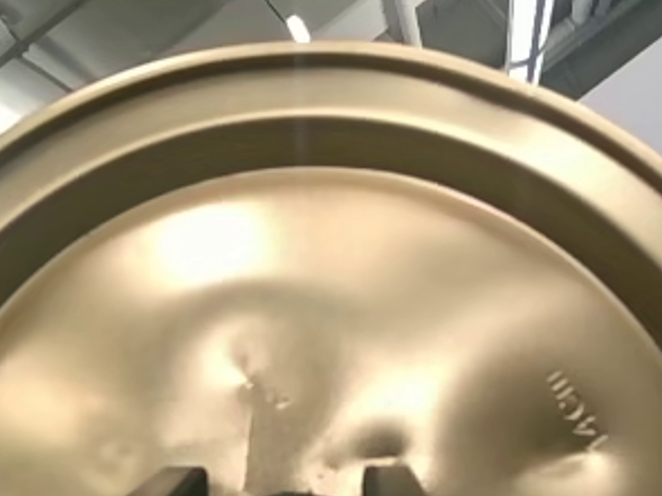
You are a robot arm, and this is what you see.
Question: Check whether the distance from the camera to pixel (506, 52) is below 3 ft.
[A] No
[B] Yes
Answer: A

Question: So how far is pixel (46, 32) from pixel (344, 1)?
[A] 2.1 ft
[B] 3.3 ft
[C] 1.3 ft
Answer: A

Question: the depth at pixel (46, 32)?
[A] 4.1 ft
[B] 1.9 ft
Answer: A

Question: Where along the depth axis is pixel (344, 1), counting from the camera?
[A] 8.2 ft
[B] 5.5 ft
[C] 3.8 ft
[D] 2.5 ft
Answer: B

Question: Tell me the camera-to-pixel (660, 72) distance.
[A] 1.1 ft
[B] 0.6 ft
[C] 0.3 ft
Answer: A

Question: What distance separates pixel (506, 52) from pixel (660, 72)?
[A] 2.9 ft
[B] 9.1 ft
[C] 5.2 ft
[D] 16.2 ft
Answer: C

